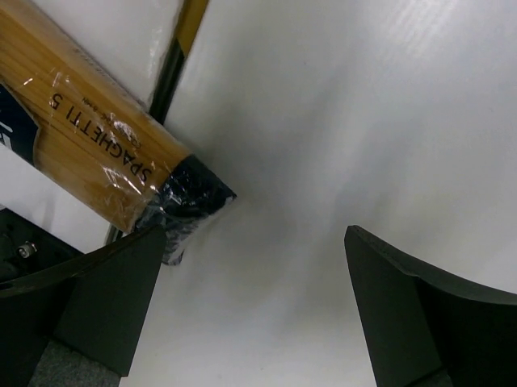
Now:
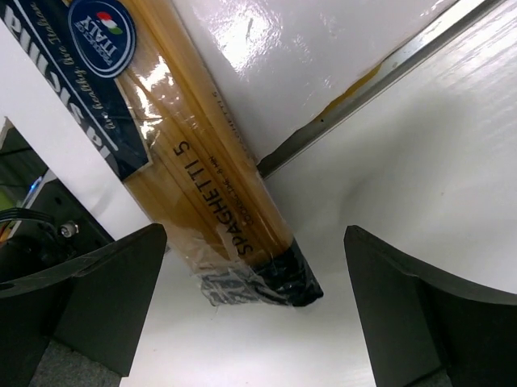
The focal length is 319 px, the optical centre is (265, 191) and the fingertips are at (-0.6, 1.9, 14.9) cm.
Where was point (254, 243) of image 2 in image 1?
[149, 164]
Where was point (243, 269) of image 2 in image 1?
[154, 197]
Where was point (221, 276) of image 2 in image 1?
[144, 216]
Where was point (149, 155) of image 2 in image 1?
[36, 121]
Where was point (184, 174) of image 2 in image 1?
[68, 125]
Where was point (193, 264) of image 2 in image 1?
[120, 218]
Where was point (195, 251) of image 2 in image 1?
[113, 201]
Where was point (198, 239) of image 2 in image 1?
[107, 185]
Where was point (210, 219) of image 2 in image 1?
[106, 158]
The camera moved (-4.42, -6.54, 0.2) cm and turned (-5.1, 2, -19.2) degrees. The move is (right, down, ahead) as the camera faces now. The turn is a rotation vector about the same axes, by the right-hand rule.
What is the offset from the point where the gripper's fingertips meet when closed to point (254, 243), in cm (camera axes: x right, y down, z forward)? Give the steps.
Match in image 1: (149, 164)
Lens distortion: small
With the camera's turn undone = (149, 164) rotated by (5.1, -2, 19.2) degrees = (155, 95)
Parallax in y = 95 - 243 = -148 px
Pixels from centre = 95 - 191 = -96 px
Depth = (focal length · move down - pixels from centre · move ahead) / parallax = (319 · (-6.54) - (-96) · 0.2) / (-148) = (-2086.26 - (-19.2)) / (-148) = -2067.06 / (-148) = 14.0 cm
Right of the camera = (x - centre x) · depth / focal length = (254 - 265) · 14.0 / 319 = -0.5 cm
Down from the camera = (y - centre y) · depth / focal length = (243 - 191) · 14.0 / 319 = 2.3 cm
From the fingertips = (right, down, depth) - fingertips = (-0.5, 2.3, 14.0) - (-0.6, 1.9, 14.9) = (0.1, 0.4, -0.9) cm
Between the fingers? yes
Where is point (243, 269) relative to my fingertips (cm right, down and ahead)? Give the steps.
Match in image 1: (154, 197)
Lens distortion: small
With the camera's turn undone = (154, 197) rotated by (5.1, -2, 19.2) degrees = (150, 129)
Parallax in y = 129 - 269 = -140 px
Pixels from centre = 129 - 191 = -62 px
Depth = (focal length · move down - pixels from centre · move ahead) / parallax = (319 · (-6.54) - (-62) · 0.2) / (-140) = (-2086.26 - (-12.4)) / (-140) = -2073.86 / (-140) = 14.8 cm
Right of the camera = (x - centre x) · depth / focal length = (243 - 265) · 14.8 / 319 = -1.0 cm
Down from the camera = (y - centre y) · depth / focal length = (269 - 191) · 14.8 / 319 = 3.6 cm
From the fingertips = (right, down, depth) - fingertips = (-1.0, 3.6, 14.8) - (-0.6, 1.9, 14.9) = (-0.4, 1.7, -0.1) cm
Between the fingers? maybe
